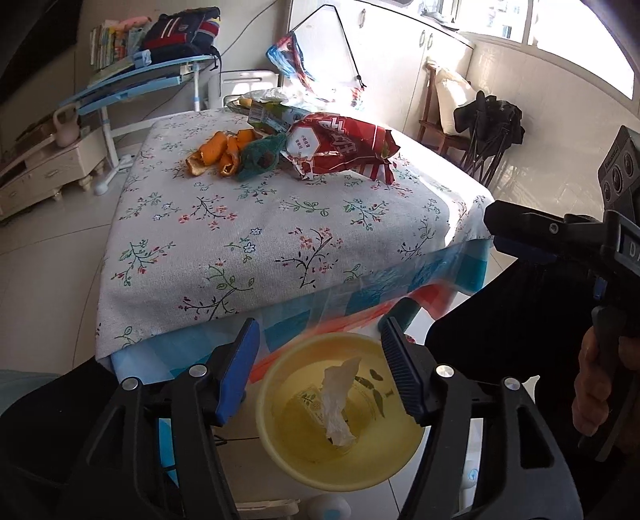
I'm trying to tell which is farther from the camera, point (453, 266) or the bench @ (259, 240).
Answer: Probably point (453, 266).
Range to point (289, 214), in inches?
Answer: I'd estimate 8.0 inches.
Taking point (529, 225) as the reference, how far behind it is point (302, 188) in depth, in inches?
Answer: 6.2 inches.
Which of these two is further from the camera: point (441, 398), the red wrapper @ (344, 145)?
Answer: The red wrapper @ (344, 145), by depth.
